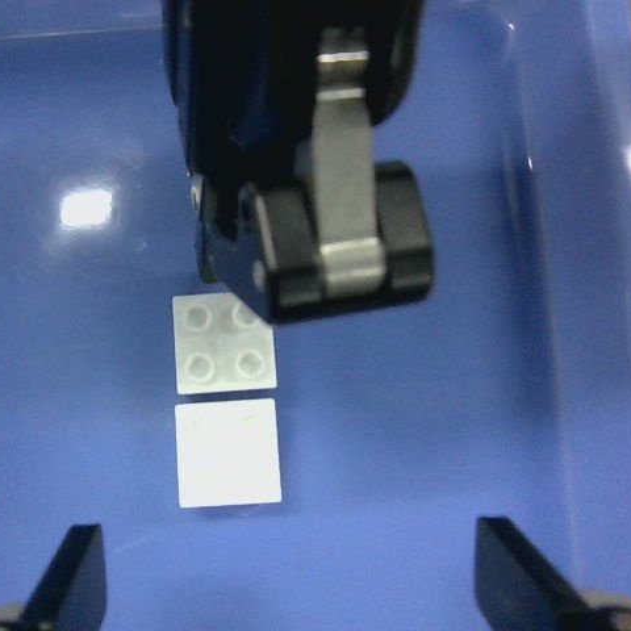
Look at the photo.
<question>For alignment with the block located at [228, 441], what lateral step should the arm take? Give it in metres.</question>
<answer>left: 0.016 m</answer>
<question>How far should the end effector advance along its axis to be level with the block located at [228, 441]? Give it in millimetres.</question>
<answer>34 mm</answer>
